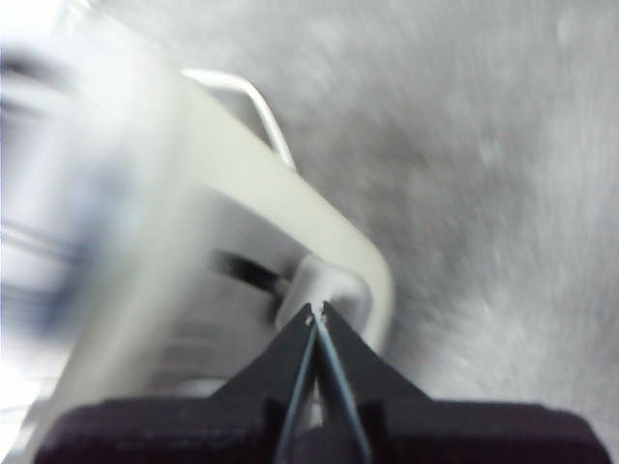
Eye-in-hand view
Find the depth of pixel (405, 52). Report lengths in centimetres.
31.9
how far is it pixel (364, 435) to pixel (56, 344)
Report lengths in centimetres.
7.3
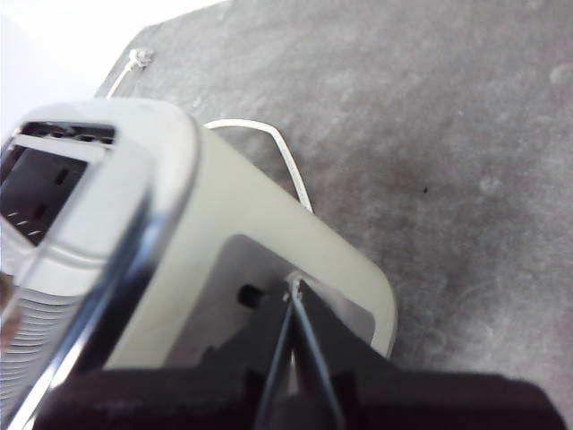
Find the depth of pixel (440, 212). Report lengths in centimetres.
25.8
how far is it pixel (46, 307) to pixel (119, 72)
Report lengths in centimetres.
82.8
